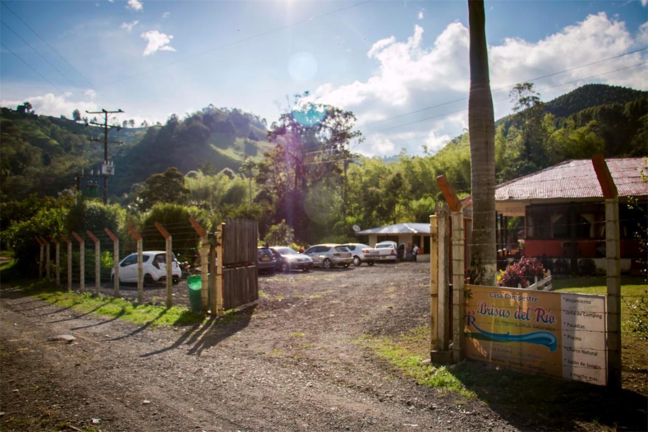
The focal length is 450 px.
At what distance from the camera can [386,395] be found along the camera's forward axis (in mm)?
5234

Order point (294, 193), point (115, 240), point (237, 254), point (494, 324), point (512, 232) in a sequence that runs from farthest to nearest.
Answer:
point (294, 193), point (512, 232), point (115, 240), point (237, 254), point (494, 324)

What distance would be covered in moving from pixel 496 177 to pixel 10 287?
3993cm

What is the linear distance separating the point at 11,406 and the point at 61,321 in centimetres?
619

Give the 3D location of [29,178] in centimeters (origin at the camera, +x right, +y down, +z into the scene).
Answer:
(-4649, -599, 7019)

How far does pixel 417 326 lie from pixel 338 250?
18.9 metres

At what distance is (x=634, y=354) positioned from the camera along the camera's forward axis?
5.92m

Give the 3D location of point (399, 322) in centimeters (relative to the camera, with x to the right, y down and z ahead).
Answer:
(158, 224, 938)

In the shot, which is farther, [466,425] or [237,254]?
[237,254]

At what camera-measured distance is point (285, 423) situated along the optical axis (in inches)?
174

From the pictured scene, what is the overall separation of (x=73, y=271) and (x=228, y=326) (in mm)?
12634

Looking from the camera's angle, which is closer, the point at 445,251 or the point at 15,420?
the point at 15,420

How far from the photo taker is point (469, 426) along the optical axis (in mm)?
4281

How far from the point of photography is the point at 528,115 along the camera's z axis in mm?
43406

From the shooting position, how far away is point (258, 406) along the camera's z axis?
16.1ft

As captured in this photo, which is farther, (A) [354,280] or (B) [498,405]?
(A) [354,280]

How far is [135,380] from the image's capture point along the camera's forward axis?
231 inches

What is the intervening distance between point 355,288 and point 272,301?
11.4 feet

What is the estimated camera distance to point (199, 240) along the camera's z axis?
25.4 m

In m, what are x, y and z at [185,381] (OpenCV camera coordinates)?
(-1.82, 2.18, 5.86)

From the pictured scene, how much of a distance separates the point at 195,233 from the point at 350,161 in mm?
33986

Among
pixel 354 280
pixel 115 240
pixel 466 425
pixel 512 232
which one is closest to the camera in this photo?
pixel 466 425

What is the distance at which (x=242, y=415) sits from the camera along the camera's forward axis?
15.3 feet
